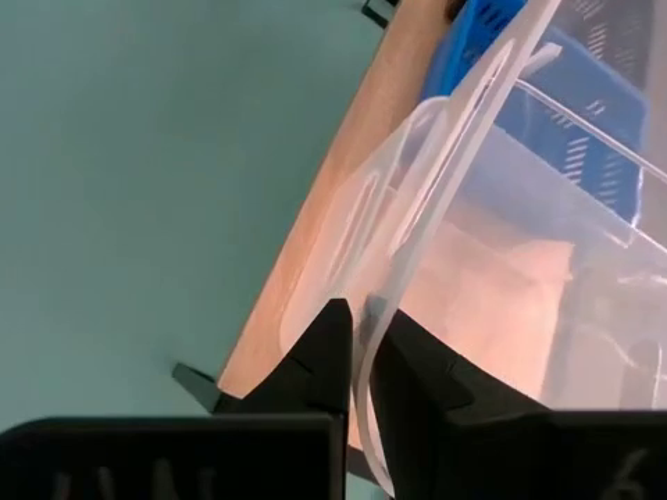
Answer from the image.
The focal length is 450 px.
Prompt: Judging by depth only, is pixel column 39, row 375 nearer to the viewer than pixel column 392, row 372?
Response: no

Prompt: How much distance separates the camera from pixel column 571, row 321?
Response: approximately 310 mm

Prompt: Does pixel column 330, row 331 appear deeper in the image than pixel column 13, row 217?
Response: no

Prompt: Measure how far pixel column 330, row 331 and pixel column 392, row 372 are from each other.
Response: approximately 15 mm

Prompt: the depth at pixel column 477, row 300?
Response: approximately 291 mm

